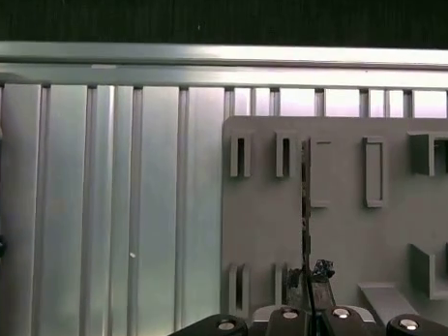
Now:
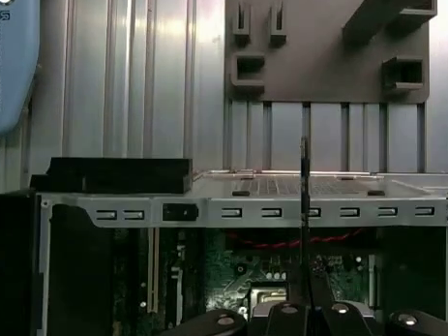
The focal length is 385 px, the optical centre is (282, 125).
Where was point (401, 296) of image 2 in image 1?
out of view
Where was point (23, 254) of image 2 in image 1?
out of view
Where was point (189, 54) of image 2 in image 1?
[178, 313]
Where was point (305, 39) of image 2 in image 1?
hidden
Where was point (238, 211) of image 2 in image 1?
out of view
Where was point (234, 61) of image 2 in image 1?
out of view
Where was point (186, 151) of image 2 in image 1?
out of view
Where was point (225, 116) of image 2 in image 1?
out of view
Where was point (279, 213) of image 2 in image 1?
out of view
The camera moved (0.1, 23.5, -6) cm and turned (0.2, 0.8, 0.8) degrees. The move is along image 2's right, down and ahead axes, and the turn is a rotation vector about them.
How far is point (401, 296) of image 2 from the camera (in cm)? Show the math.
Match in image 1: out of view, so can't triangulate
Depth ≈ 30.9 cm
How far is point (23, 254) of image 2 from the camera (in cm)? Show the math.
Match in image 1: out of view, so can't triangulate
Depth ≈ 20.7 cm
